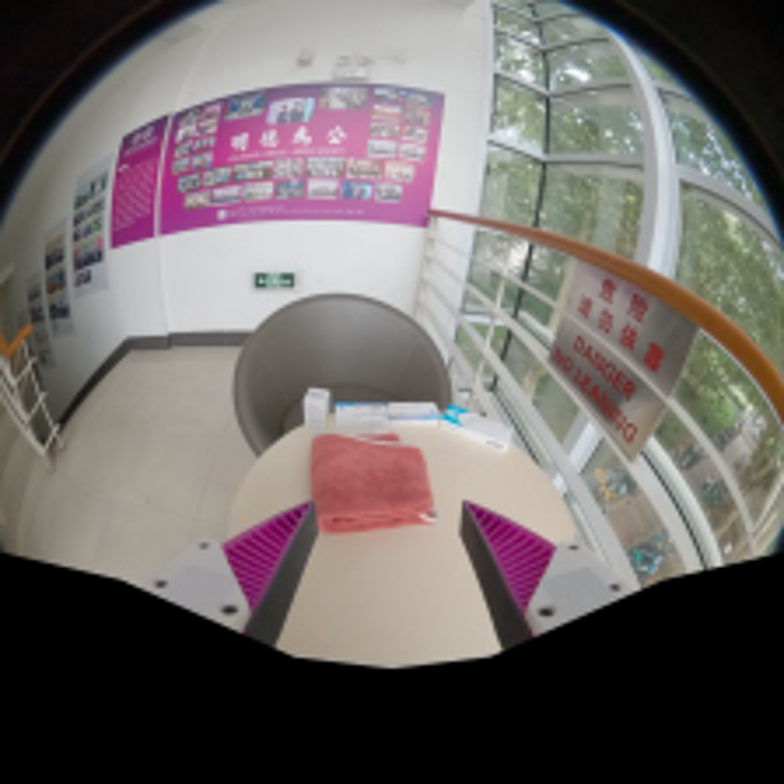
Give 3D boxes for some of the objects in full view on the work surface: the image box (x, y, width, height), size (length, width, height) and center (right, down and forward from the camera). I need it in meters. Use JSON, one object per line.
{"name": "red folded towel", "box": [312, 434, 122, 98], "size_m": [0.177, 0.160, 0.061], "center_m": [-0.036, 0.139, 0.472]}

